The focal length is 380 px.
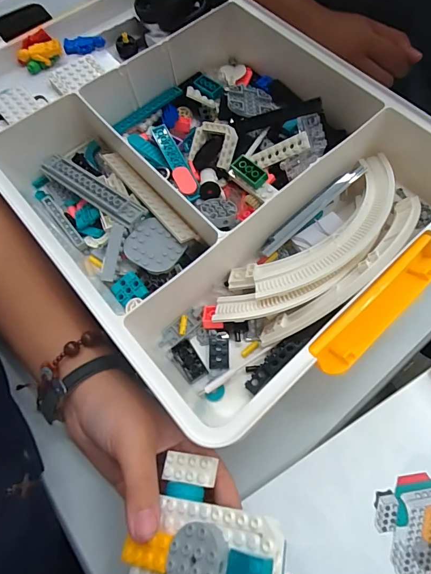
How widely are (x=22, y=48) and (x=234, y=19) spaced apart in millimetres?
212

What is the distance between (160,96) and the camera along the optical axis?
1.330 feet

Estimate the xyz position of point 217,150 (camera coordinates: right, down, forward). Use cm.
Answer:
(0.4, -13.2, 35.6)

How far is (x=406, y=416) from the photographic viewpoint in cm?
28.2

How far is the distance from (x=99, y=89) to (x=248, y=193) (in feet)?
0.568

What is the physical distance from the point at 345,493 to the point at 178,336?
0.555 ft

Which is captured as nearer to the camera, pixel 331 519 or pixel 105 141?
pixel 331 519

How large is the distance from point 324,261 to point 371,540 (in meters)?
0.194

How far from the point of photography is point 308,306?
28.7 centimetres

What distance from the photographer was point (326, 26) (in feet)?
1.210

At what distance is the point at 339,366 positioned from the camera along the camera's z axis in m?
0.252

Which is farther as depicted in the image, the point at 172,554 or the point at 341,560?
the point at 341,560

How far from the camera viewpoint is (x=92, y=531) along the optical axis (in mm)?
294

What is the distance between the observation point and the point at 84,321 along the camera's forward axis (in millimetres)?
296

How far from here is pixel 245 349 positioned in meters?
0.313

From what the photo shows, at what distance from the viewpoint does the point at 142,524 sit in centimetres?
21.9

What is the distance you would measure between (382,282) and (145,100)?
311 mm

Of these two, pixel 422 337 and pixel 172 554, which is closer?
pixel 172 554

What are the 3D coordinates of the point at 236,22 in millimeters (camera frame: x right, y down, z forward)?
(22, -273, 368)

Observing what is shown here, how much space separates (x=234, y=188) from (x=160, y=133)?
0.324 feet

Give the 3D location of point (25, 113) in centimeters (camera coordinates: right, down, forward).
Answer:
(-17.0, -16.2, 35.8)

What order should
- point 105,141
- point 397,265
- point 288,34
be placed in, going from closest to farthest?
point 397,265, point 288,34, point 105,141

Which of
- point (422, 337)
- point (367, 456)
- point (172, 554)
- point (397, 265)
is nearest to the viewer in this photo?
point (172, 554)
